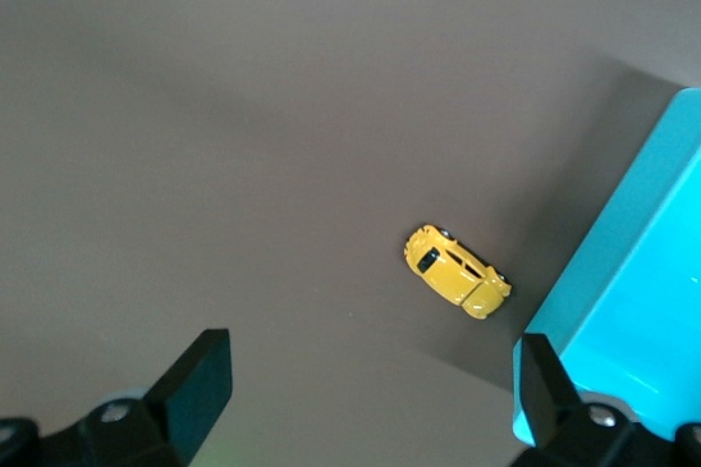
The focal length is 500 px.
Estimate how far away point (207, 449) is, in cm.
55.6
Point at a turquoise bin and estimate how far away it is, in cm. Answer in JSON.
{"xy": [681, 314], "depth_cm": 46.9}
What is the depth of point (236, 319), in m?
0.510
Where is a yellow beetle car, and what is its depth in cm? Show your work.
Position in the image: (450, 269)
Opposite edges: (411, 237), (498, 306)
Apparent size = sqrt((498 - 411)^2 + (306 - 237)^2) = 111 px
Actual size ≈ 10.4 cm
Depth = focal length * actual size / apparent size = 500 * 10.4 / 111 = 46.8 cm
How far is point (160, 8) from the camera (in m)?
0.437
